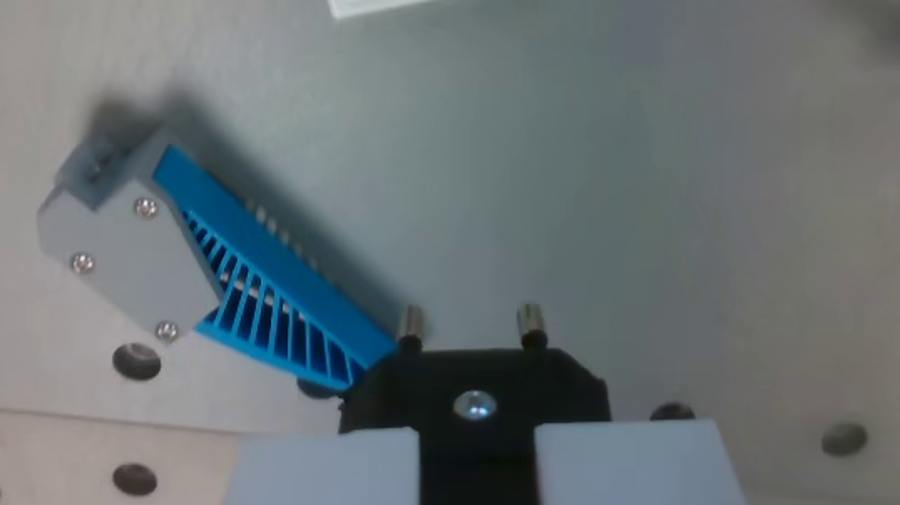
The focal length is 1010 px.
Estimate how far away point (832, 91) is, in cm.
34.0
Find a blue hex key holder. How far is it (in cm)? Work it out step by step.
Location: (189, 258)
Edges: (164, 340), (263, 212)
Size in the image = sqrt((263 - 164)**2 + (340 - 212)**2) = 162 px
Physical size ~ 5.5 cm
Distance from the camera = focal length * physical size / size in the image = 1010 * 5.5 / 162 = 34.3 cm
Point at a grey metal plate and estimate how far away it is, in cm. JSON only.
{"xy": [676, 141], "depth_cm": 34.7}
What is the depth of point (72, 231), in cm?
31.3
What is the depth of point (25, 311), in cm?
37.7
